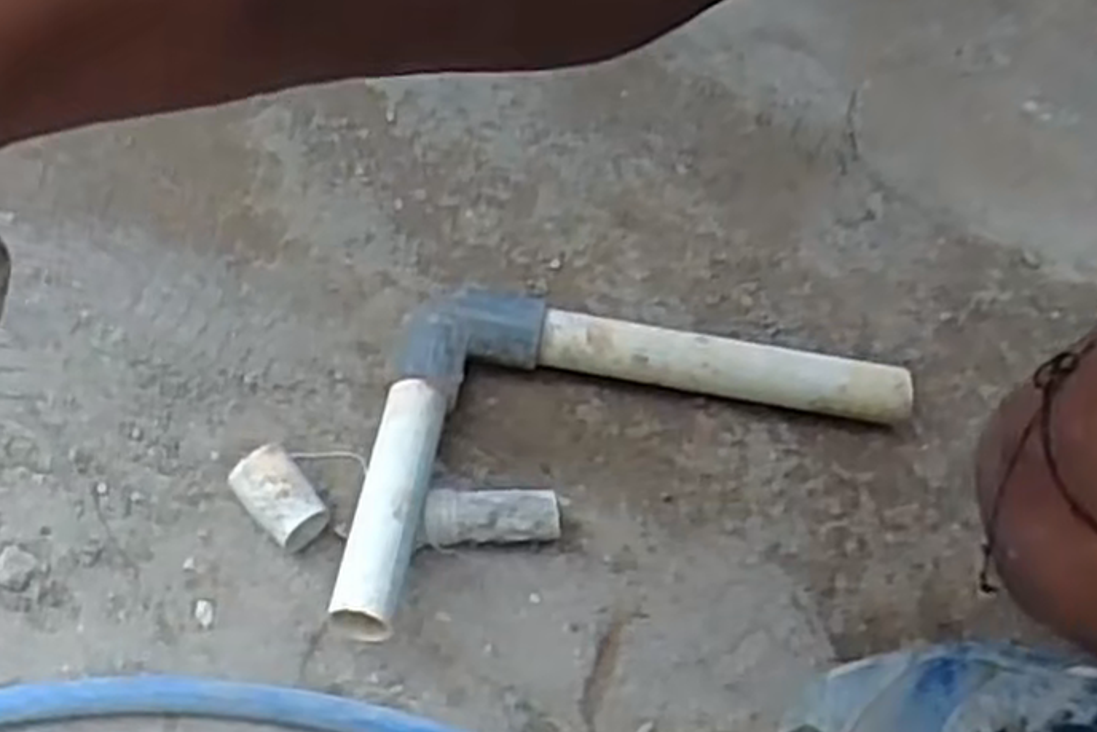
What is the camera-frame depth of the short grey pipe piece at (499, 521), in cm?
63.9
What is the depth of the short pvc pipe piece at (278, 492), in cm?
64.2
